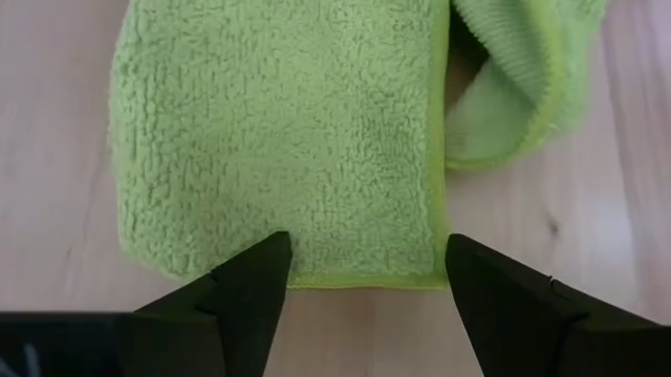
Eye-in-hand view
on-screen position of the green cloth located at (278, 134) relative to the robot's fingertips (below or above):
above
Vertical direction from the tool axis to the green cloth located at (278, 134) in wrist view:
up
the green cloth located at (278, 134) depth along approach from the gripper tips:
0.4in
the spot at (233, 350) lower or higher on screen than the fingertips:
lower
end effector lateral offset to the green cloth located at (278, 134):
left: 1.1in
